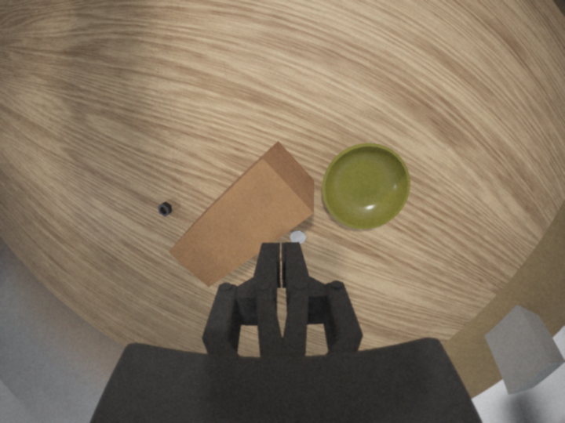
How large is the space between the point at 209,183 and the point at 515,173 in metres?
0.38

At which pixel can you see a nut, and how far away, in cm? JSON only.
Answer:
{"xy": [166, 207], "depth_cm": 26.8}

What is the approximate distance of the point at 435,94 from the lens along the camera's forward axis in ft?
0.59

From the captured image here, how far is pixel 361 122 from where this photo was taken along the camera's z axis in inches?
8.14

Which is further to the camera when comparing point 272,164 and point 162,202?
point 162,202

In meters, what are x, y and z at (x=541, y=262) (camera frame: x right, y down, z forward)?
(1.912, 0.374, 0.961)

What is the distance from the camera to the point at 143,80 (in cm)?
20.8

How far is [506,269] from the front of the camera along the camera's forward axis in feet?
0.84

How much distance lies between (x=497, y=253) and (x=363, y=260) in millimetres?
223

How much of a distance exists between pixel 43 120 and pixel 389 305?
654 millimetres

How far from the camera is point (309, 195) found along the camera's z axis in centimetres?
19.3

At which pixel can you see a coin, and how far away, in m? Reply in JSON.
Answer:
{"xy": [297, 236], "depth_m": 0.270}

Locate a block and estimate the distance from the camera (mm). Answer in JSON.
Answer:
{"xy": [247, 216], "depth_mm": 182}

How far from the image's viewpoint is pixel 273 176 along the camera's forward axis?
0.541 ft

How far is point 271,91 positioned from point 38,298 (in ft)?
3.24

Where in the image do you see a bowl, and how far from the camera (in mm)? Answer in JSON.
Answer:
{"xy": [366, 186], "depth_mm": 230}

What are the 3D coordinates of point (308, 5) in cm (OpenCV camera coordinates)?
(2.4, -19.2, 16.1)

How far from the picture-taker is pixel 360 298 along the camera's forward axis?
30.6cm

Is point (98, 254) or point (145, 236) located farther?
point (98, 254)

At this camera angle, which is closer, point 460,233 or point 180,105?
point 180,105

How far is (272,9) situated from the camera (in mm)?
166
